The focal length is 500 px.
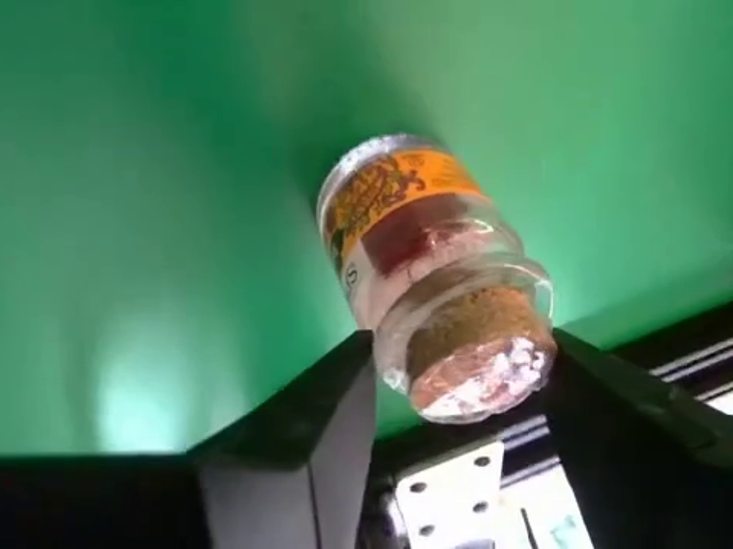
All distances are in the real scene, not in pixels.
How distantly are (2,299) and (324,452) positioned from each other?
0.332 ft

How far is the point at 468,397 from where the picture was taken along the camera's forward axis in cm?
9.5

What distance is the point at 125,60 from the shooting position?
0.320 ft

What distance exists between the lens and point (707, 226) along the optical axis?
0.620 ft

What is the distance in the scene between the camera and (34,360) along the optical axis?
0.456ft

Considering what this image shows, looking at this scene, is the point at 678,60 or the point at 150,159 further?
the point at 678,60

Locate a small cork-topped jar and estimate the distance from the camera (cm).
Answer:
(428,290), 9.4 cm

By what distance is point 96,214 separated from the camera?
0.382 feet

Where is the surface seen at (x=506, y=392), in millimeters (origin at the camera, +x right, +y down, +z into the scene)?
(28, 24, 97)

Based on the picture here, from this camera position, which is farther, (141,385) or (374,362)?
(141,385)

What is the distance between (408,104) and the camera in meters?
0.119

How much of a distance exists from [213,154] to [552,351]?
3.34 inches

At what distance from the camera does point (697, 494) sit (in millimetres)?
54

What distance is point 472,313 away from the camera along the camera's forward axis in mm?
90

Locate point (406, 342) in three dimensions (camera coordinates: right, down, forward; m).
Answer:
(0.008, 0.013, 0.095)
